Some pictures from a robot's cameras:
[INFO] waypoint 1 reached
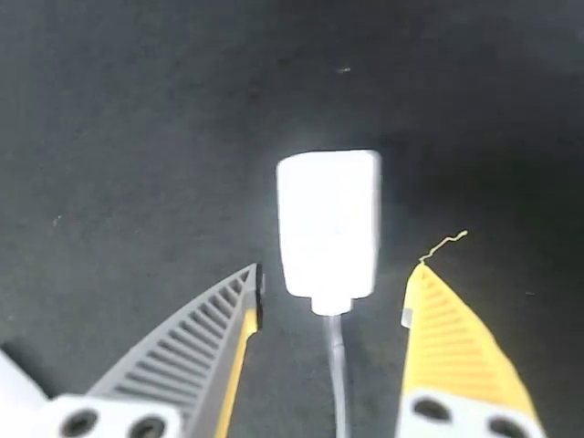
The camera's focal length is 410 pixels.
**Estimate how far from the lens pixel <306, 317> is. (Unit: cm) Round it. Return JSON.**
{"answer_cm": 19}

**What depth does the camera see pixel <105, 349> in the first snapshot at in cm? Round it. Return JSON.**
{"answer_cm": 25}

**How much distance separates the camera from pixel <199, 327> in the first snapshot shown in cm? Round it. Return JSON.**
{"answer_cm": 10}

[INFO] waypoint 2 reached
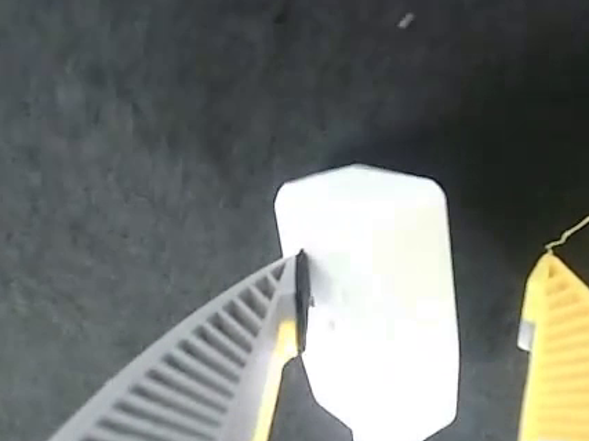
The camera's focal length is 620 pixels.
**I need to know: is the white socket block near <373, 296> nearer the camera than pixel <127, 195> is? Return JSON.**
{"answer": true}

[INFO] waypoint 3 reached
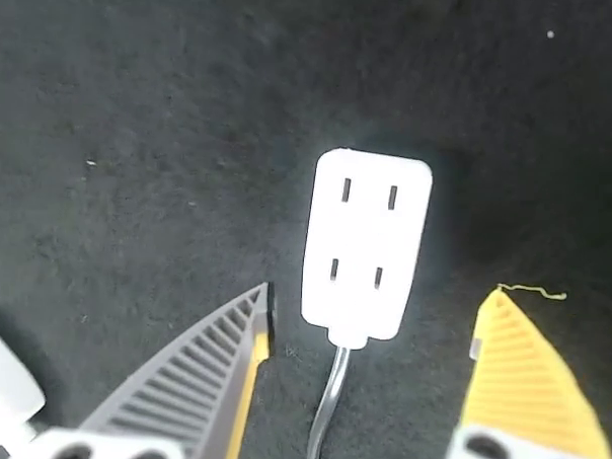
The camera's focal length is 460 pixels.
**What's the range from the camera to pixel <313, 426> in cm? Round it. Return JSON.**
{"answer_cm": 18}

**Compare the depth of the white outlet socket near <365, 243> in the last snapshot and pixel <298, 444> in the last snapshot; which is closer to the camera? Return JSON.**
{"answer": "white outlet socket near <365, 243> in the last snapshot"}

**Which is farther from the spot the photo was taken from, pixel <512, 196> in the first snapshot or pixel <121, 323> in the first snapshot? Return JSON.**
{"answer": "pixel <121, 323> in the first snapshot"}

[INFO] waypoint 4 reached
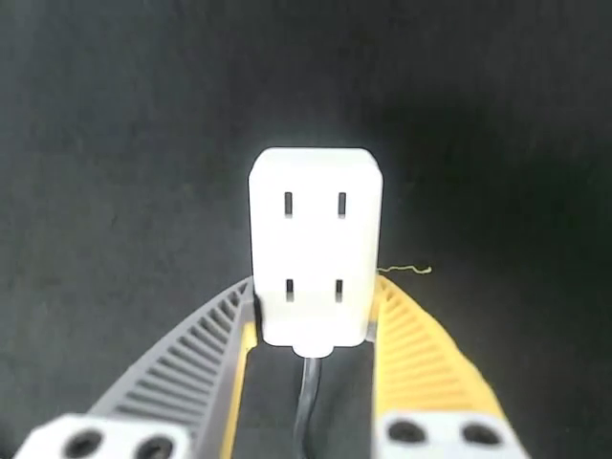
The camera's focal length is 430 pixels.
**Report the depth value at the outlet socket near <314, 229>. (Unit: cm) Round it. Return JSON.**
{"answer_cm": 11}

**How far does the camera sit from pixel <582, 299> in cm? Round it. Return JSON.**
{"answer_cm": 15}

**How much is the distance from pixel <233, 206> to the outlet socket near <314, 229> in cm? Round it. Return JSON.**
{"answer_cm": 8}

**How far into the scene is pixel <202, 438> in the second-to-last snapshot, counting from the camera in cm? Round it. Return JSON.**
{"answer_cm": 8}

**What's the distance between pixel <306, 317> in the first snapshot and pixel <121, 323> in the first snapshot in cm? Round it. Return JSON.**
{"answer_cm": 12}

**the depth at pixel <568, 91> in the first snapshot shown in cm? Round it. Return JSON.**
{"answer_cm": 14}

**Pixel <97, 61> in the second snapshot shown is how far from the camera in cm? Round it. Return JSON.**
{"answer_cm": 16}

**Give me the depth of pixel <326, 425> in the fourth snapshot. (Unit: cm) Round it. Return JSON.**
{"answer_cm": 19}

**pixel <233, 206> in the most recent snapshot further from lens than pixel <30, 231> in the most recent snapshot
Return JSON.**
{"answer": false}

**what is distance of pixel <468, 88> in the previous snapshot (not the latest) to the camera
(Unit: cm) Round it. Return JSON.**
{"answer_cm": 14}

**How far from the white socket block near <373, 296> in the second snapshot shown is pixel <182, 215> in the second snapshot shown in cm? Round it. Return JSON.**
{"answer_cm": 6}

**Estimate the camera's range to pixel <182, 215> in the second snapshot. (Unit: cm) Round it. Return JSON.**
{"answer_cm": 16}

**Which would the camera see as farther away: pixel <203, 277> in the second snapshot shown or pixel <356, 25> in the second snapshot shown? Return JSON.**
{"answer": "pixel <203, 277> in the second snapshot shown"}

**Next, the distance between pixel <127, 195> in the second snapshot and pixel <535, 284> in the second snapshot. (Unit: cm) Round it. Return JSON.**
{"answer_cm": 10}

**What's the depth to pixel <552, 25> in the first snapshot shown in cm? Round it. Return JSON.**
{"answer_cm": 14}

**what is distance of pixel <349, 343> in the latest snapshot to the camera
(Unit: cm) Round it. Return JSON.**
{"answer_cm": 13}

